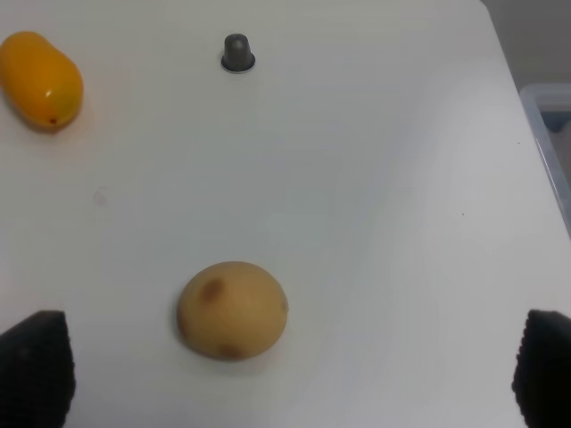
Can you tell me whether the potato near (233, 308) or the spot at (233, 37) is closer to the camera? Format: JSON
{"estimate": "potato near (233, 308)"}
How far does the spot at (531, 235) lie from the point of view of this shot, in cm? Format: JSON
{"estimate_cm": 44.6}
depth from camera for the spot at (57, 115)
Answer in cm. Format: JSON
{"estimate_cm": 47.3}
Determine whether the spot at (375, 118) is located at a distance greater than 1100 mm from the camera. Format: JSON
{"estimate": false}
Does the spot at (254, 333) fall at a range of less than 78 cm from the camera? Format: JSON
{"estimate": true}
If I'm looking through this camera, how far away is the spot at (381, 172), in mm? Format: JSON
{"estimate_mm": 482}
